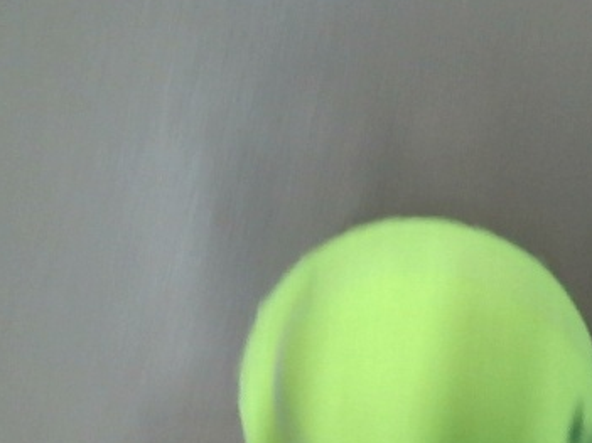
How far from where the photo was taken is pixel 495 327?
5.09 inches

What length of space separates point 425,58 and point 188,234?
6.8cm

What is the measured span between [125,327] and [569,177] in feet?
0.358

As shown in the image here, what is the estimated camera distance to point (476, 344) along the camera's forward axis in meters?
0.129

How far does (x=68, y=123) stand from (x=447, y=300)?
9.7cm

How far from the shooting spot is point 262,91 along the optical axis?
155 mm

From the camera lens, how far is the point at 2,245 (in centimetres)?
16.1

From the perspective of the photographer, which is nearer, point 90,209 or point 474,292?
point 474,292

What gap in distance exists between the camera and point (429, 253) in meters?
0.134

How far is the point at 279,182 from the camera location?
0.504 ft

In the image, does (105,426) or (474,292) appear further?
(105,426)

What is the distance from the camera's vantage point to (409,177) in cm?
15.0

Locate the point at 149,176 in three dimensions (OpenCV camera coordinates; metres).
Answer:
(-0.034, -0.010, 0.157)

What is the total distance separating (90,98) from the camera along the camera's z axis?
0.523 ft

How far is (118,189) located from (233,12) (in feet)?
0.160

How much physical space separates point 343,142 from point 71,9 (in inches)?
2.76

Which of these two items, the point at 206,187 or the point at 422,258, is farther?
the point at 206,187

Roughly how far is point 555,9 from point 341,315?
0.278 feet

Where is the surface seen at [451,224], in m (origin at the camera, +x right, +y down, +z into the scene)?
(0.033, 0.001, 0.138)

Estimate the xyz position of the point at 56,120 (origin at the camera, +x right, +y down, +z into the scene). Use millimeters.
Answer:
(-56, -23, 160)

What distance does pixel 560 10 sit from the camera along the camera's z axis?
147 millimetres
